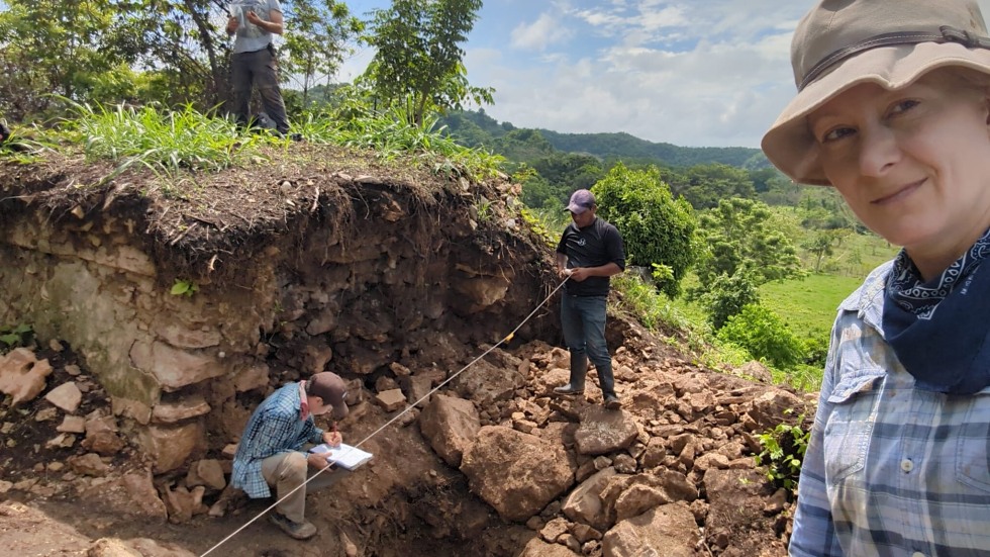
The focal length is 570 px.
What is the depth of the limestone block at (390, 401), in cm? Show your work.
Edge pixels: (375, 398), (406, 398)
Real size ≈ 25.6 cm
Size in pixels = 406 − 375 = 31 px
Depth = focal length × real size / size in pixels = 570 × 25.6 / 31 = 470.7 cm
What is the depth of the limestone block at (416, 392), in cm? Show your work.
Edge pixels: (418, 374), (418, 406)
Real size ≈ 28.5 cm
Size in pixels = 406 − 374 = 32 px
Depth = focal length × real size / size in pixels = 570 × 28.5 / 32 = 507.7 cm
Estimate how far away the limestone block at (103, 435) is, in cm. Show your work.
Edge pixels: (81, 442), (124, 442)
Real size ≈ 27.5 cm
Size in pixels = 124 − 81 = 43 px
Depth = focal length × real size / size in pixels = 570 × 27.5 / 43 = 364.5 cm
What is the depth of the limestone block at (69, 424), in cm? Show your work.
Edge pixels: (56, 427), (85, 429)
Real size ≈ 19.1 cm
Size in pixels = √((85 − 56)² + (429 − 427)²) = 29 px
Depth = focal length × real size / size in pixels = 570 × 19.1 / 29 = 375.4 cm
